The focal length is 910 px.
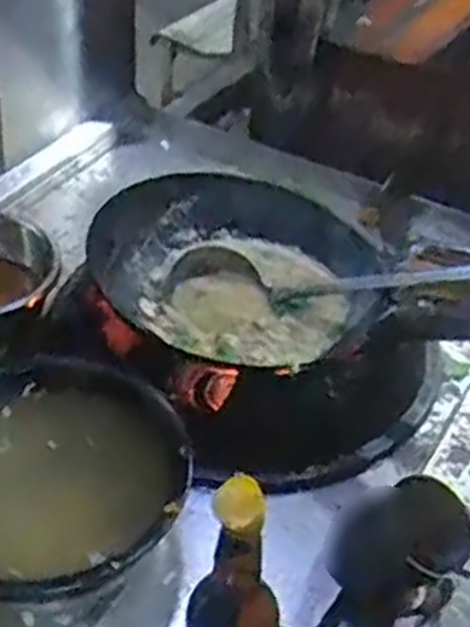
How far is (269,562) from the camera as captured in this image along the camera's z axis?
0.875 m

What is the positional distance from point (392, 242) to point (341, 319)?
309 millimetres

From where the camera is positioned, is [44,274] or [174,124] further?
[174,124]

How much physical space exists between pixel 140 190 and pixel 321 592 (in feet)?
1.712

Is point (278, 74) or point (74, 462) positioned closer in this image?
point (74, 462)

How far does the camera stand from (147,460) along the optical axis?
887 millimetres

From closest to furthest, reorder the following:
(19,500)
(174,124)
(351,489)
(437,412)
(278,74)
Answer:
1. (19,500)
2. (351,489)
3. (437,412)
4. (174,124)
5. (278,74)

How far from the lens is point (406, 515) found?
852 mm

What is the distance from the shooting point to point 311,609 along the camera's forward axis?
85.8 centimetres

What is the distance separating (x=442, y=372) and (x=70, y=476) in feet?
1.532

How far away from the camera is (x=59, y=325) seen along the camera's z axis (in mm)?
1060

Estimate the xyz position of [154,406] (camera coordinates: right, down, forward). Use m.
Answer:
(-0.081, 0.094, 0.909)

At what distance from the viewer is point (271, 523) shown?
913 mm

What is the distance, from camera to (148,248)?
1.104 metres

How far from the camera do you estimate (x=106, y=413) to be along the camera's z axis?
0.893 m

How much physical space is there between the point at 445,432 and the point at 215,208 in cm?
39.6

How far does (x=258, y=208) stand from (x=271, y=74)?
560 mm

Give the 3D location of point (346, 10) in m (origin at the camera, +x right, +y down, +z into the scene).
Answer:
(0.178, -0.483, 1.495)

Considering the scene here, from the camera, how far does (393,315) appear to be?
3.339ft

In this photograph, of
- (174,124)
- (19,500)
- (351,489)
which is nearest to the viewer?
(19,500)

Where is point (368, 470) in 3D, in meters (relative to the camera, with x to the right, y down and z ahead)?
(0.141, 0.167, 0.960)

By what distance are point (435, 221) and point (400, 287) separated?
0.281 metres

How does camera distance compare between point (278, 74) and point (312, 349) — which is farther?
point (278, 74)
